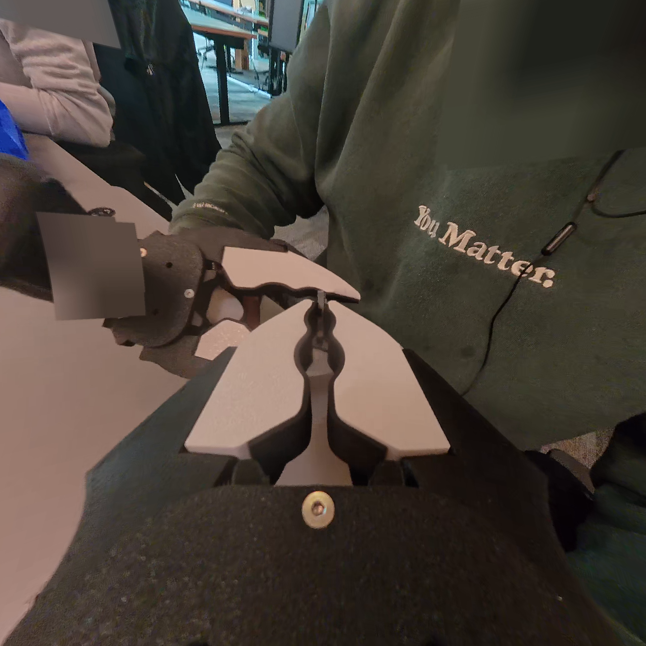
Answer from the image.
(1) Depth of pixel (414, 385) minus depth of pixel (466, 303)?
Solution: Approximately -14.0 cm.
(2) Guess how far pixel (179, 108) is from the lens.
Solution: It's about 78.4 cm away.
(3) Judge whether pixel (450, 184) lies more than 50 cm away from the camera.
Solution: no
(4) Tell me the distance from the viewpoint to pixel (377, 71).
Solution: About 22.8 cm.
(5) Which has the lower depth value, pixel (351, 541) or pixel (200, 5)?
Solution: Pixel (351, 541) sits closer.
